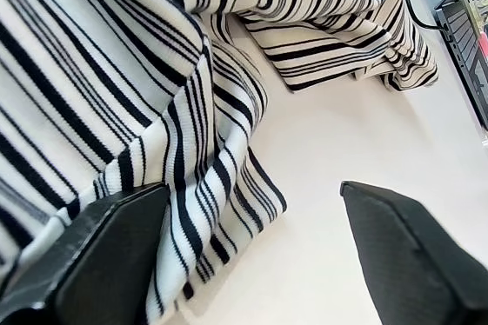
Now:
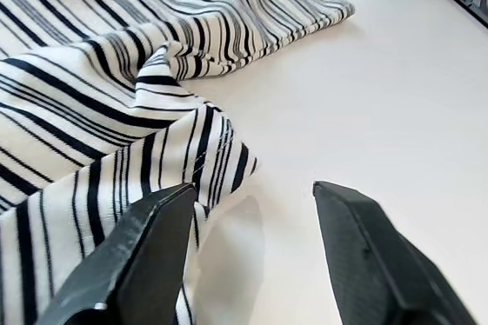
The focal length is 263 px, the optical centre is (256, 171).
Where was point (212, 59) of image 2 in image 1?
moved
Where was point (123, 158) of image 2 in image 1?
moved
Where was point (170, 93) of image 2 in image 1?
moved
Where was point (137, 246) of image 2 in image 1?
on the gripper
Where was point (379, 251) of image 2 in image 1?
on the gripper
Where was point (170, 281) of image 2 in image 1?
on the gripper
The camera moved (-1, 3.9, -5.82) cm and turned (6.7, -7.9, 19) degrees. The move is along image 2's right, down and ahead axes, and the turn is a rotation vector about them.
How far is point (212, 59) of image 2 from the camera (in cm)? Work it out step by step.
Match in image 1: it moved, so can't triangulate
Depth ≈ 16.8 cm
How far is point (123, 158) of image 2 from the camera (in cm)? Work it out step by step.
Match in image 1: it moved, so can't triangulate
Depth ≈ 11.6 cm
